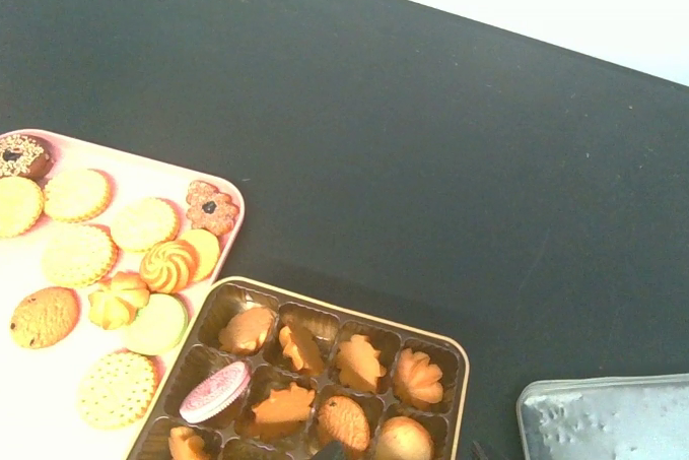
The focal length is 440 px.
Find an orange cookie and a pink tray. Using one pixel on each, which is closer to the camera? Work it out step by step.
Orange cookie: pixel (166, 267), depth ≈ 32.1 cm
Pink tray: pixel (26, 383), depth ≈ 29.1 cm
Compare the depths: 29.1 < 32.1
Closer: pink tray
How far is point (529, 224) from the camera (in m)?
0.417
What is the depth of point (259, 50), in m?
0.473
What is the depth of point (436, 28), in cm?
53.6
